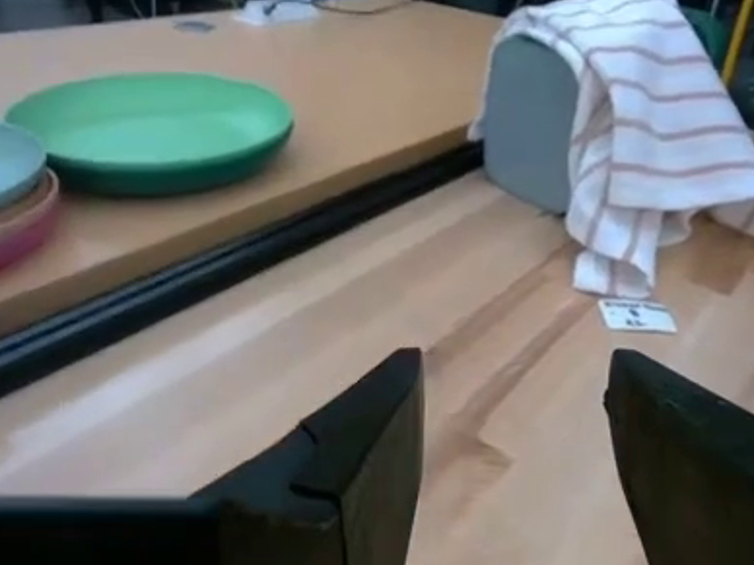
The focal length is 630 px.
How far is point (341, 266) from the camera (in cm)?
46.1
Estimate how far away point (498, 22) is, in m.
1.382
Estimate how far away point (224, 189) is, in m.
0.556
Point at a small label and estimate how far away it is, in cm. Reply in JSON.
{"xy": [632, 315], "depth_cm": 43.9}
